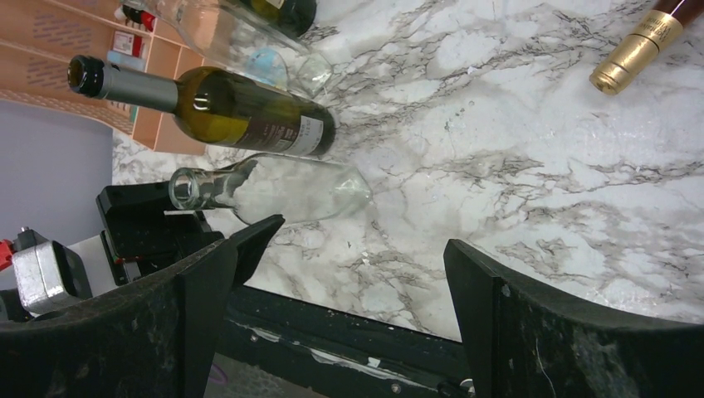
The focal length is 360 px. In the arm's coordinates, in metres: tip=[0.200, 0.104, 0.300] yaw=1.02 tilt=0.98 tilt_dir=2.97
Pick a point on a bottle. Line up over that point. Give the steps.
Bottle: at (656, 41)
Where the gripper would land: (477, 220)
Gap right in the image: about 0.149 m
Gap up in the image: about 0.145 m
Image right, in the arm's axes = (cos(yaw), sin(yaw)) = (cos(1.02), sin(1.02)) = (0.523, 0.852)
Image up, in the arm's axes = (-sin(yaw), cos(yaw)) = (-0.852, 0.523)
Move = gap right * image right + gap up * image up = 0.149 * (0.523, 0.852) + 0.145 * (-0.852, 0.523) = (-0.046, 0.203) m
Target = tip + move = (0.200, 0.104) + (-0.046, 0.203) = (0.154, 0.307) m
Distance to move = sqrt((-0.046)^2 + 0.203^2) = 0.208 m
Already lined up (within 0.02 m)? 0.208 >= 0.02, so no
